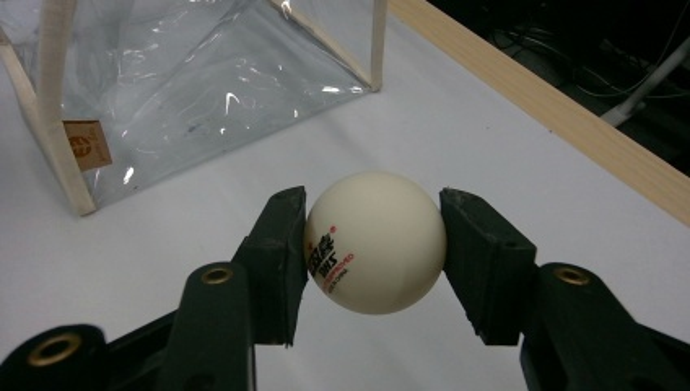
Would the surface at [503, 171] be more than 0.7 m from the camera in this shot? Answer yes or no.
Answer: No.
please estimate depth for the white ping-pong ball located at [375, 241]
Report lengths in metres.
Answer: Approximately 0.073 m.
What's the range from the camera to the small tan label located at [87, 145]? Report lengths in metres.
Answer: Approximately 0.208 m.
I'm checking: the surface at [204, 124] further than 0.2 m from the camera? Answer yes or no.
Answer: Yes.
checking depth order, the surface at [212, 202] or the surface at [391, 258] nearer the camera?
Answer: The surface at [391, 258].
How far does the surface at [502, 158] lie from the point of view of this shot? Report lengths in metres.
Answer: Approximately 0.289 m.
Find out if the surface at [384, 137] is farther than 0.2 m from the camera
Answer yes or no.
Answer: Yes.
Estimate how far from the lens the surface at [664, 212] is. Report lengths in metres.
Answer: Approximately 0.274 m.
